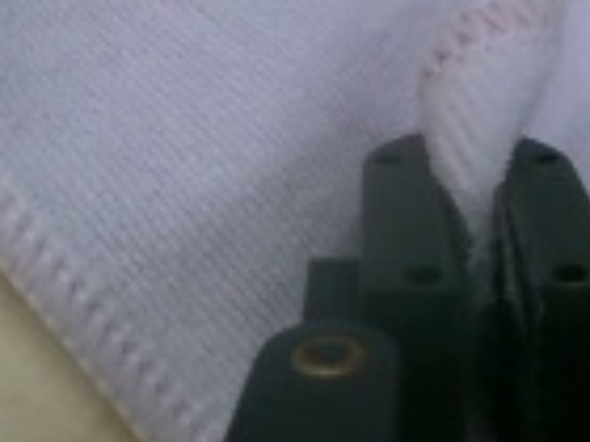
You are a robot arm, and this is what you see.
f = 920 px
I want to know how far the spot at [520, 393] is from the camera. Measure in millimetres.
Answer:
79 mm
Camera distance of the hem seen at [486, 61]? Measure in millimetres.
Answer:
108 mm
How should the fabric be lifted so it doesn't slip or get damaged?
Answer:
Keep a firm but gentle pinch on the fold and lift it slowly so the stitching isn't strained.
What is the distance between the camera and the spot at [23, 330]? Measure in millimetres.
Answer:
91 mm
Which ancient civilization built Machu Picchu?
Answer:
The Inca
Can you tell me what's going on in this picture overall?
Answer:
A dark gripper is pinching a fold of pale, ribbed fabric with stitched edges. The fabric lies over a yellowish-beige surface that shows in the lower left corner. The picture is a bit blurry and taken from close up.
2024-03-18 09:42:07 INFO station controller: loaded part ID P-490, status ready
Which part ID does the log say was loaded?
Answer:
The log says part ID P-490 was loaded.
